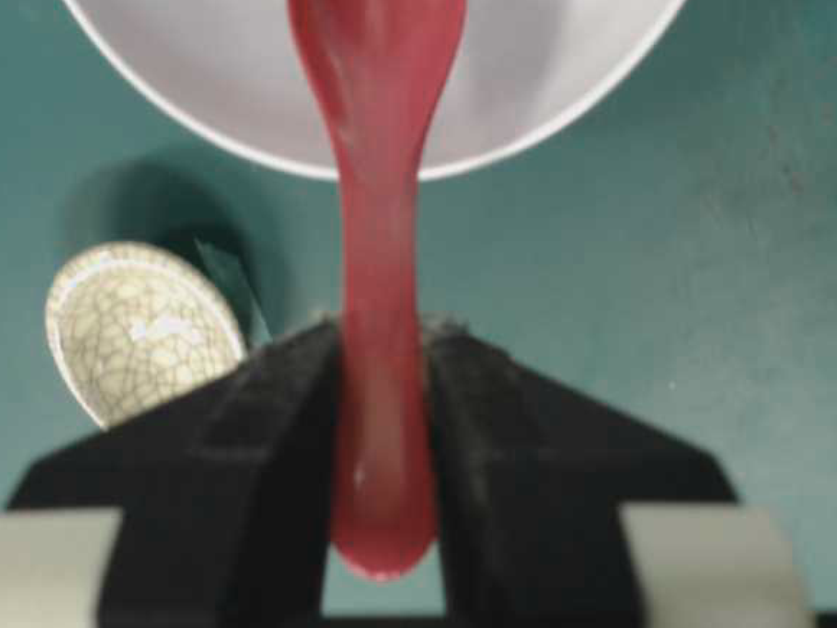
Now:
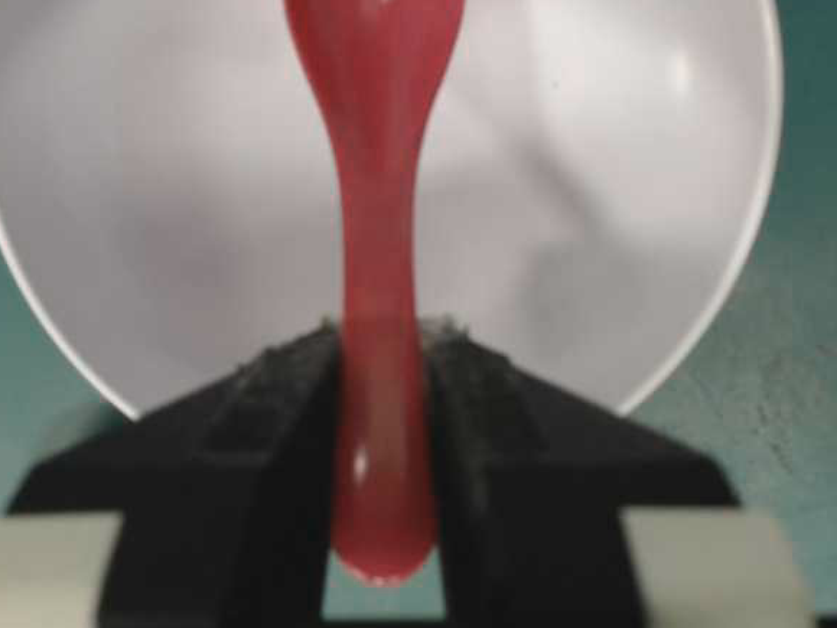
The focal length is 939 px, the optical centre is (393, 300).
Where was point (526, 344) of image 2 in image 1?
[536, 28]
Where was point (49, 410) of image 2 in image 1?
[78, 171]
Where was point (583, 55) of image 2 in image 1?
out of view
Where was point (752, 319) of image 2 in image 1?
[759, 28]
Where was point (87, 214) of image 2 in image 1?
out of view
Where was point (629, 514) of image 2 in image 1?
on the gripper
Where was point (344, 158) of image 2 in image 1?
moved
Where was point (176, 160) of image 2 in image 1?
out of view
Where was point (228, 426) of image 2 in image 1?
on the gripper
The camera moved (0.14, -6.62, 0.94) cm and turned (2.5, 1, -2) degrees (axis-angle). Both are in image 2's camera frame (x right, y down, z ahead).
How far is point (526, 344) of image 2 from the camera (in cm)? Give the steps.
Match in image 1: (536, 28)
Lens distortion: small
With the camera's turn undone = (536, 28) rotated by (-2.5, -1, 2) degrees = (526, 77)
Shift in y = 77 - 344 = -267 px
Pixels from centre = 77 - 300 = -223 px
Depth = (focal length * move down - pixels from centre * move ahead) / shift = (939 * (-6.62) - (-223) * 0.94) / (-267) = (-6216.18 - (-209.62)) / (-267) = -6006.56 / (-267) = 22.5 cm
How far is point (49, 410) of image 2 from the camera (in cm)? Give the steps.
Match in image 1: (78, 171)
Lens distortion: small
With the camera's turn undone = (78, 171) rotated by (-2.5, -1, 2) degrees = (65, 201)
Shift in y = 201 - 410 = -209 px
Pixels from centre = 201 - 300 = -99 px
Depth = (focal length * move down - pixels from centre * move ahead) / shift = (939 * (-6.62) - (-99) * 0.94) / (-209) = (-6216.18 - (-93.06)) / (-209) = -6123.12 / (-209) = 29.3 cm
